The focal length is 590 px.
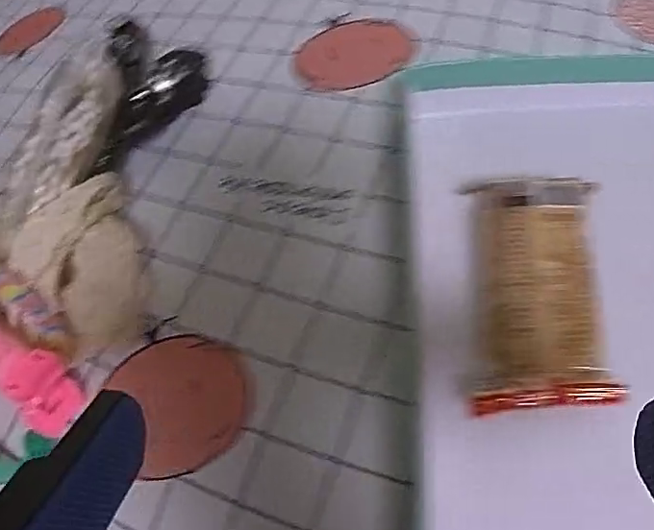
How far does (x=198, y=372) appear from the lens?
239mm

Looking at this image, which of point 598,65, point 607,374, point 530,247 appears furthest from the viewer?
point 598,65

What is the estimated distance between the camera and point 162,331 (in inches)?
9.91

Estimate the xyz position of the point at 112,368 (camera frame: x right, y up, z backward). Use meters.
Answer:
(-0.095, -0.046, -0.246)

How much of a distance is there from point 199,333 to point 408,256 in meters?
0.095

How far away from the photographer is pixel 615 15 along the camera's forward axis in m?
0.310

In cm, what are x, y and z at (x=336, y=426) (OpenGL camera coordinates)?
(0.3, -6.1, -21.7)

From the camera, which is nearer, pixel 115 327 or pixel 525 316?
pixel 525 316

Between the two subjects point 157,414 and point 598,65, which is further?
point 598,65

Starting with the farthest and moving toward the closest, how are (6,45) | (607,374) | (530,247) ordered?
(6,45) > (530,247) > (607,374)

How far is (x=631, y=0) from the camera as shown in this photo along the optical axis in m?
0.315

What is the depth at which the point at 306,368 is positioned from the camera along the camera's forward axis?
9.11 inches

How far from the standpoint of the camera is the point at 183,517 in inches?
8.18

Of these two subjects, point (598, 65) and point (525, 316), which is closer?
point (525, 316)

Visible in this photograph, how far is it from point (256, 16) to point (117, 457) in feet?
1.076

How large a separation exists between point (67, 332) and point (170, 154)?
11.6cm

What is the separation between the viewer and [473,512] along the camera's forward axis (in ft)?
0.619

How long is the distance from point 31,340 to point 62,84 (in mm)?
111

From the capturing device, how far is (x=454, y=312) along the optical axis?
228 millimetres

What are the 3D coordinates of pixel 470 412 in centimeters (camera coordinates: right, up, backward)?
(4.9, -5.1, -19.6)

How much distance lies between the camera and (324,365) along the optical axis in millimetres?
231

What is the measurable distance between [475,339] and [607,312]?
0.180 ft

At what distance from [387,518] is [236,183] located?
0.172 meters
